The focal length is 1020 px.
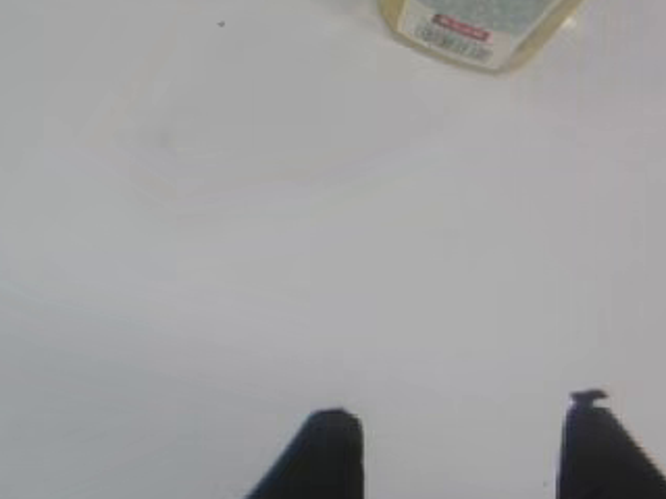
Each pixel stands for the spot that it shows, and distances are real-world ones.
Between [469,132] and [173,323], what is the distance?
11.5 cm

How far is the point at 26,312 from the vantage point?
0.326 metres

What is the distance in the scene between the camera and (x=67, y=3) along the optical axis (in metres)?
0.337

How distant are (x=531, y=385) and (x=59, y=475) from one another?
14.9cm

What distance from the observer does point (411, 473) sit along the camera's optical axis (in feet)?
1.085

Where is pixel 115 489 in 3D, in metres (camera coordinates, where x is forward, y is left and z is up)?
(0.323, 0.065, -0.073)

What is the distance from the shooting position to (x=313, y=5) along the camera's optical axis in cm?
34.4

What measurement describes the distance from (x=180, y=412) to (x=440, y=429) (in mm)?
82

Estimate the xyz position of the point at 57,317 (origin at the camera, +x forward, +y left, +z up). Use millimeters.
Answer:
(327, 84, -20)

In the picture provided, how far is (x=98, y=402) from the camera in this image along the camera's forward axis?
12.81 inches

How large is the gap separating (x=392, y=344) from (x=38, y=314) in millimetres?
109

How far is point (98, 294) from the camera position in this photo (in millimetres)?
329

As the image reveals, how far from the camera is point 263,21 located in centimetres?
34.2

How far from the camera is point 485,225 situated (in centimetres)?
34.1

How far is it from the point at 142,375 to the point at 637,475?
0.246 metres

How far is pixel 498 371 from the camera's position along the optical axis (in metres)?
0.336

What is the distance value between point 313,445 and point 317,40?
0.250 metres

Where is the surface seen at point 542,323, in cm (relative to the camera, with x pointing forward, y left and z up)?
(33.9, -7.0, -2.5)
